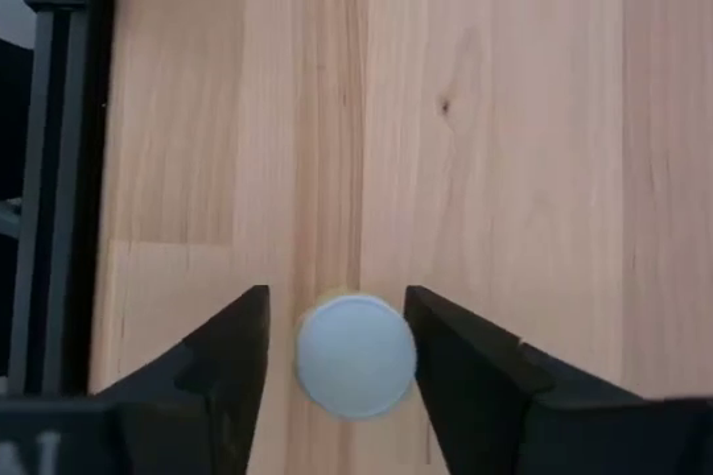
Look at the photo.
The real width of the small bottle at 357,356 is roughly 0.026m.
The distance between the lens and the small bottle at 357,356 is 0.091m.
